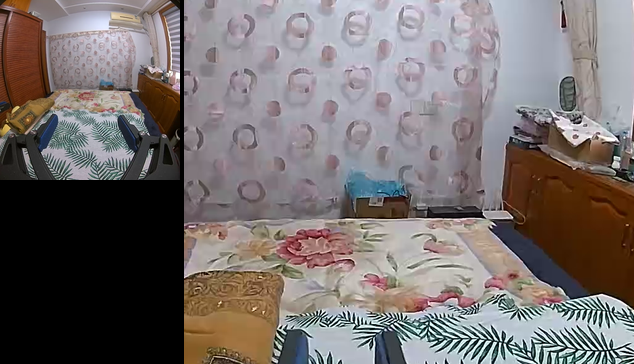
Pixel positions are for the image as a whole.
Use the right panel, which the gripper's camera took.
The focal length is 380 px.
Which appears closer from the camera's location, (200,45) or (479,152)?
(200,45)

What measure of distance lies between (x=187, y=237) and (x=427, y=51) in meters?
1.59

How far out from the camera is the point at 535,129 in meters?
2.09

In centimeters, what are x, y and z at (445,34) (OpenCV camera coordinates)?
(23.5, -85.7, 208.5)

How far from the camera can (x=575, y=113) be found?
2.08m

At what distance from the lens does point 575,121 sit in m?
2.00

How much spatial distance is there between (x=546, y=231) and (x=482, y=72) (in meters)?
0.98

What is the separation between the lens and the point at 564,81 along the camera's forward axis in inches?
90.32

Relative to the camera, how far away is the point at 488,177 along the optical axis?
7.799 feet

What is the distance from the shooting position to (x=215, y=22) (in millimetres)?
1717

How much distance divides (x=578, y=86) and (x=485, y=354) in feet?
6.82

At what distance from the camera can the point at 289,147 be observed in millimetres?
2002

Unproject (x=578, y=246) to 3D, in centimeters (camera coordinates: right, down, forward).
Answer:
(84.5, 28.4, 173.0)

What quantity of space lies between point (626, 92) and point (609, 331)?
5.927 ft

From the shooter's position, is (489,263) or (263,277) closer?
(263,277)

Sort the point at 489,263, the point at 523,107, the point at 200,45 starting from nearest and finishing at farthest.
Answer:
the point at 489,263 < the point at 200,45 < the point at 523,107

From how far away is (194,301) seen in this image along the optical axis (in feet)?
1.15
